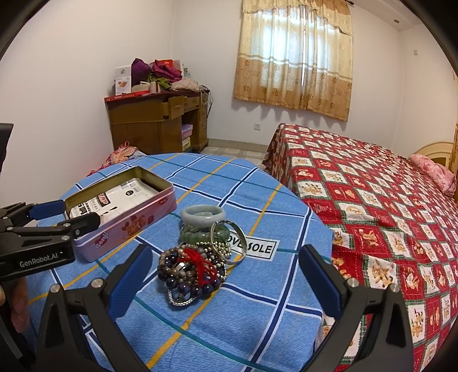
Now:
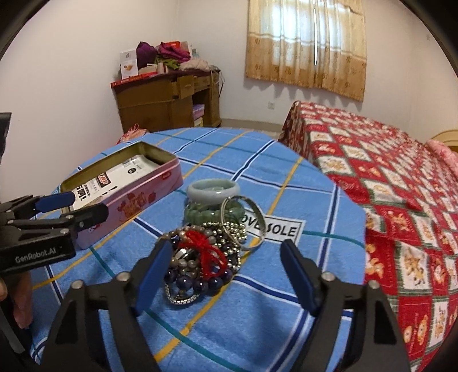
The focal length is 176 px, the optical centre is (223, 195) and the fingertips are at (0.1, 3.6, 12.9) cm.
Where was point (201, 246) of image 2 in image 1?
[197, 260]
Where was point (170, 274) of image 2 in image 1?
[173, 281]
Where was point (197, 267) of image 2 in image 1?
[193, 277]
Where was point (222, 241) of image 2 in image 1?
[212, 257]
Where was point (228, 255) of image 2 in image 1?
[216, 268]
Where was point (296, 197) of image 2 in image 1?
[273, 220]
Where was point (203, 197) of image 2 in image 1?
[195, 221]
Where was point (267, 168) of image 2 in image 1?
[249, 195]
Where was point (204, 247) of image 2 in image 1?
[199, 261]
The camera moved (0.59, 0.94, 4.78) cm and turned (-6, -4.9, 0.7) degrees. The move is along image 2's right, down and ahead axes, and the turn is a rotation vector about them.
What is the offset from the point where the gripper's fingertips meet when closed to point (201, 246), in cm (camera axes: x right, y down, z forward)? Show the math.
In image 1: (197, 260)
Lens distortion: too large to triangulate
Depth ~ 14.3 cm
Right of the camera ~ -1.8 cm
Down from the camera ~ 4.4 cm
Offset = (right, down, depth) - fingertips = (-1.8, 4.4, 14.3) - (0.1, 3.6, 12.9) = (-1.9, 0.8, 1.4) cm
If I closed now, would that point be between the fingertips? maybe
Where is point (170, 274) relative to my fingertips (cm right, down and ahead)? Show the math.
In image 1: (173, 281)
Lens distortion: too large to triangulate
Depth ~ 12.9 cm
Right of the camera ~ -4.3 cm
Down from the camera ~ 6.5 cm
Offset = (right, down, depth) - fingertips = (-4.3, 6.5, 12.9) - (0.1, 3.6, 12.9) = (-4.4, 2.9, 0.0) cm
If I closed now, would that point be between the fingertips? no
